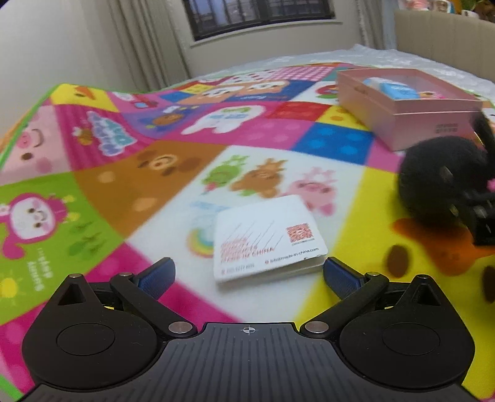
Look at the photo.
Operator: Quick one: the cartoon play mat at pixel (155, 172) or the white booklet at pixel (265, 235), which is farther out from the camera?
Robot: The cartoon play mat is more distant.
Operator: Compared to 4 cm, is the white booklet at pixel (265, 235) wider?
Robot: Yes
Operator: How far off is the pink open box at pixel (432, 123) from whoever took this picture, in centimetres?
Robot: Maybe 21.3 cm.
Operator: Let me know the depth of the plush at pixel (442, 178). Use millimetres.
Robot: Maybe 121 mm.
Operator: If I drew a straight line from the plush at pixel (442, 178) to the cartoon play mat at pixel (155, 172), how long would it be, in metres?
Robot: 0.348 m
